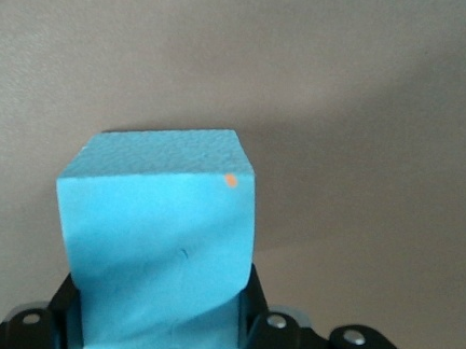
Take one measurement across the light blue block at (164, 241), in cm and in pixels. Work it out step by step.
True size ≈ 5.8 cm
Edges: (65, 244), (253, 240)
Size in the image = √((253 − 65)² + (244 − 240)²) = 188 px
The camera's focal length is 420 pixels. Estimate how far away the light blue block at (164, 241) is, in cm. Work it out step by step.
Depth = focal length × true size ÷ size in the image = 420 × 5.8 ÷ 188 = 13.0 cm
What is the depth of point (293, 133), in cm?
18.1
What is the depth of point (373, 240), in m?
0.193
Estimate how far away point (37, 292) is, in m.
0.199
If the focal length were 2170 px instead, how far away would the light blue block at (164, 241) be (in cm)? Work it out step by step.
Depth = focal length × true size ÷ size in the image = 2170 × 5.8 ÷ 188 = 66.9 cm
